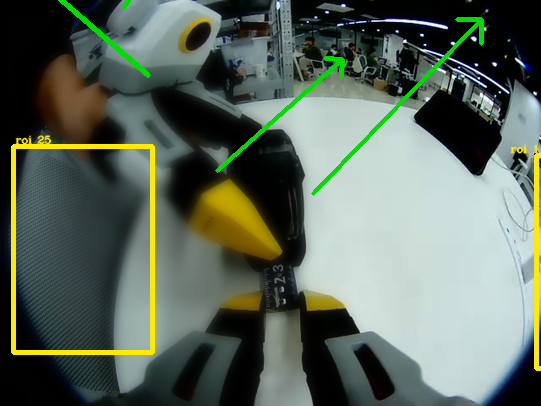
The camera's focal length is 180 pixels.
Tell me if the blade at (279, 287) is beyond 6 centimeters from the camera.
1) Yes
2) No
1)

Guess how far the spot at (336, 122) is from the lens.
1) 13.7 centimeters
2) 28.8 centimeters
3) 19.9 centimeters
2)

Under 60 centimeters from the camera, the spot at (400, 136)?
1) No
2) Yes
2)

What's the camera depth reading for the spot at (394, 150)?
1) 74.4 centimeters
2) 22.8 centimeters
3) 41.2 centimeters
2)

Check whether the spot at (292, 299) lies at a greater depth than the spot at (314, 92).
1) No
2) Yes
1)

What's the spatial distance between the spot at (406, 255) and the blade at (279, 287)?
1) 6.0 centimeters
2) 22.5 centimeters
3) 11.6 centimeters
3)

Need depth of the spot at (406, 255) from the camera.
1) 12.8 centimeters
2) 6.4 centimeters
1)

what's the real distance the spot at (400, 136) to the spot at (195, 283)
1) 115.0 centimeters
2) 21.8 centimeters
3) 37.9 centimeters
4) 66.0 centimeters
3)

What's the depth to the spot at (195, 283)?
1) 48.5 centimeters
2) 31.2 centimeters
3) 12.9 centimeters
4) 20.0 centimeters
3)

